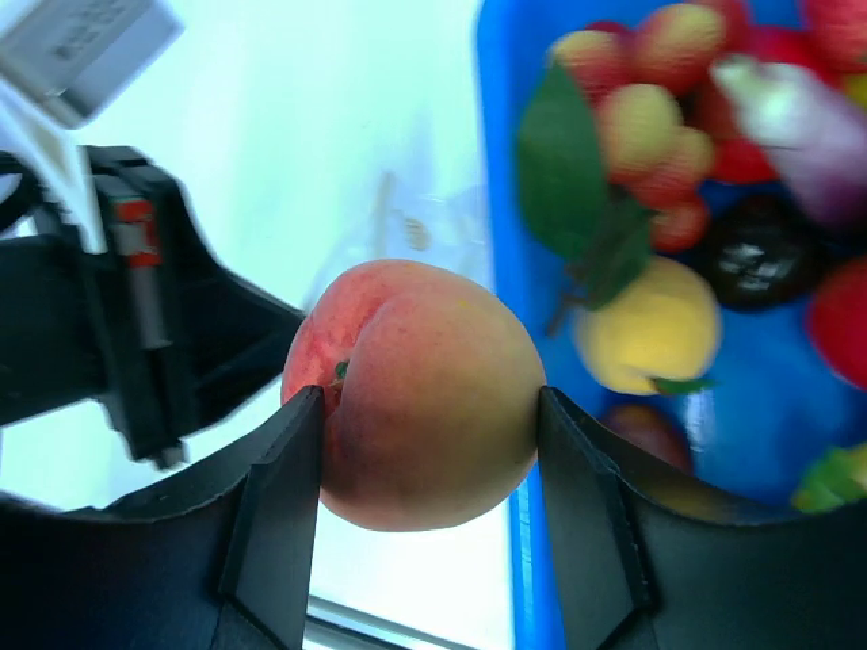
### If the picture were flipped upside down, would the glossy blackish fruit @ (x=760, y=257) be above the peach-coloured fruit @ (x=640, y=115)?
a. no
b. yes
b. yes

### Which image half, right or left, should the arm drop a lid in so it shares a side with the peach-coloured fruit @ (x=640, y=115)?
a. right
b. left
a. right

